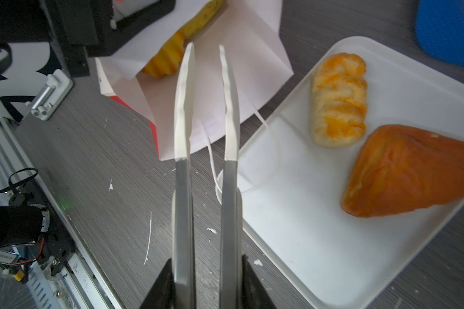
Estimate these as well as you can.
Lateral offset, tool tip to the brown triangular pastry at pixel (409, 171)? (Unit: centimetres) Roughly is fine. right by 21 cm
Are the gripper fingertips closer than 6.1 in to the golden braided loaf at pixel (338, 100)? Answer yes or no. no
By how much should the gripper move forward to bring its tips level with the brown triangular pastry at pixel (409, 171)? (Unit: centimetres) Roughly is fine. 10 cm
